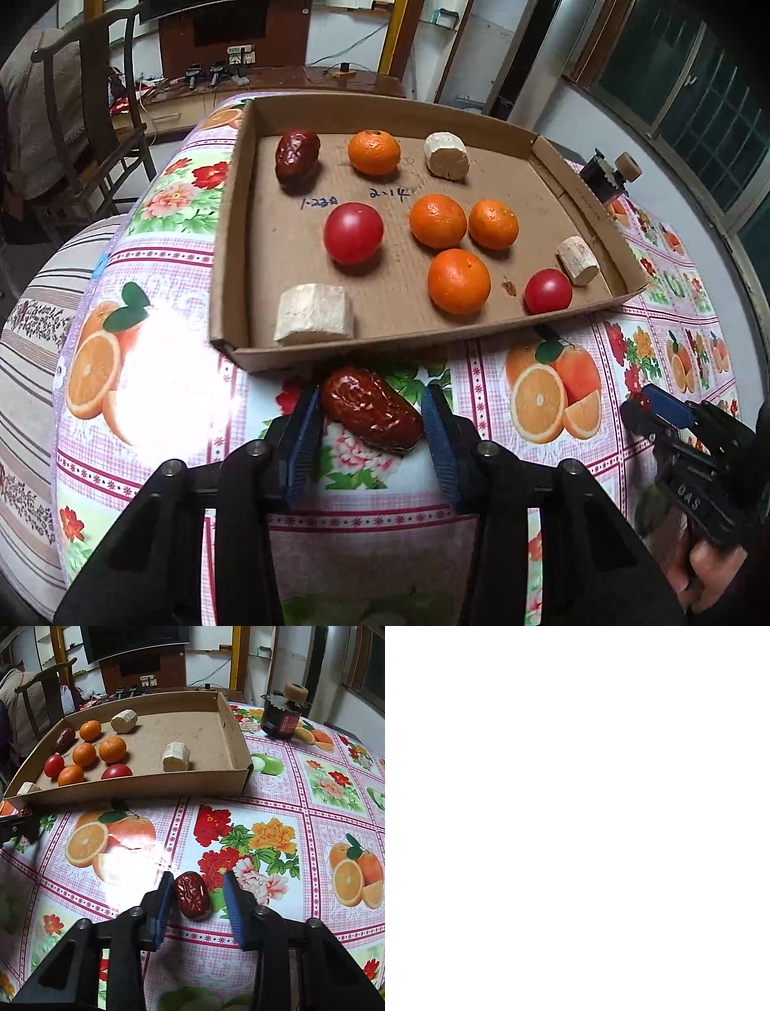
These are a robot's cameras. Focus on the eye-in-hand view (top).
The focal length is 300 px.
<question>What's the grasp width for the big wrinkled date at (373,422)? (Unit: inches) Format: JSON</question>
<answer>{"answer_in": 0.9}</answer>
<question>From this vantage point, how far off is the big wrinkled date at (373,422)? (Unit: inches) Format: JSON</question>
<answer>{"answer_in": 4.1}</answer>
